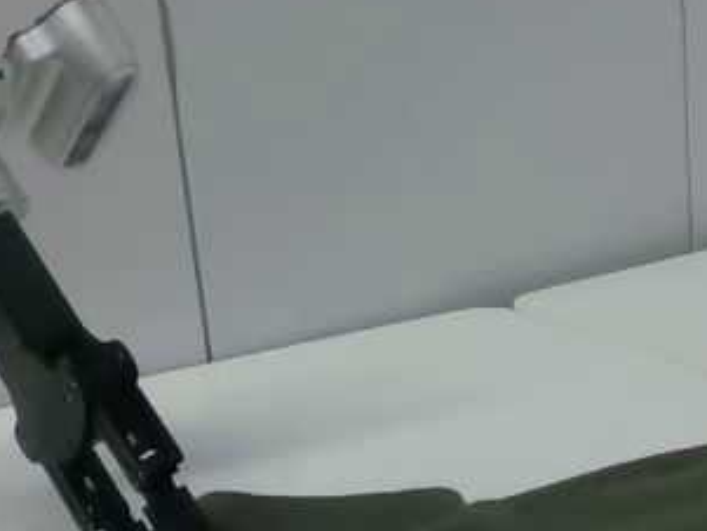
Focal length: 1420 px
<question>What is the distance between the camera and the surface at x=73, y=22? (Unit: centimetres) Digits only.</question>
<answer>60.9</answer>
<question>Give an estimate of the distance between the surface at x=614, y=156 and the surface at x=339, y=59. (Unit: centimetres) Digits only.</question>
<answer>23.2</answer>
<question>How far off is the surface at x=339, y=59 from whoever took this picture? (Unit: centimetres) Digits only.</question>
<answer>91.9</answer>
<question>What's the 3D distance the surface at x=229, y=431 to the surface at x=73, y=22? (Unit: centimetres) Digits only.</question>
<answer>26.3</answer>
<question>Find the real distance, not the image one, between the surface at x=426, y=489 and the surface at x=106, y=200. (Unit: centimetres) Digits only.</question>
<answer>32.5</answer>
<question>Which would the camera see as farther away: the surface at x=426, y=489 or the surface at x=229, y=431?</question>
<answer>surface at x=229, y=431</answer>
